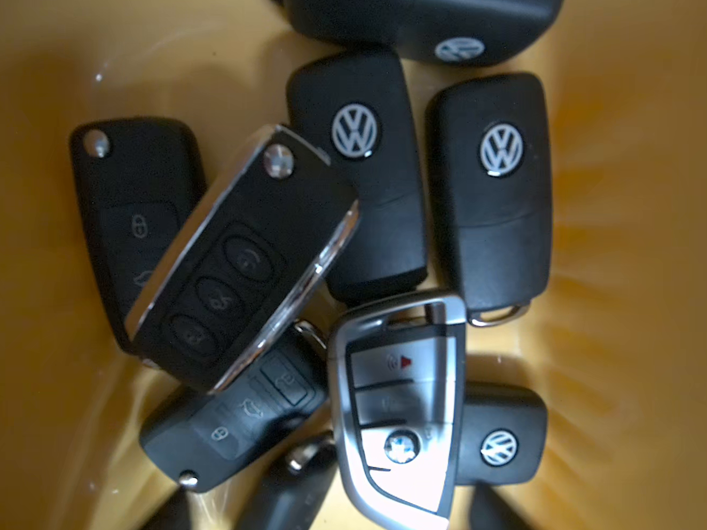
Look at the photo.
The black car key near <350, 112> is how far from the camera (centimetres)? Round it. It's roughly 9 cm from the lens.
how far should the hand go to the side and up or down to be in front of the black car key near <350, 112>
Use centimetres. Round it. 1 cm to the right and 9 cm up, roughly.
